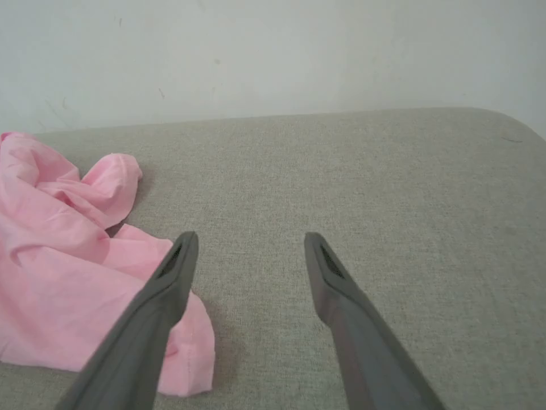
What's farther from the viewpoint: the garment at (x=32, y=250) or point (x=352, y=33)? Point (x=352, y=33) is more distant.
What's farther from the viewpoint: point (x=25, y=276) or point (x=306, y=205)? Point (x=306, y=205) is more distant.
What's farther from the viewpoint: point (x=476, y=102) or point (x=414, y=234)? Point (x=476, y=102) is more distant.
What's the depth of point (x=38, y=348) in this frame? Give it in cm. Maybe 16.7 cm.
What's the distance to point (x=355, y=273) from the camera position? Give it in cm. It's 21.5 cm away.
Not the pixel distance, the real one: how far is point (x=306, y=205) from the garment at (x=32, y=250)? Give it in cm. Straight line: 22.0 cm.
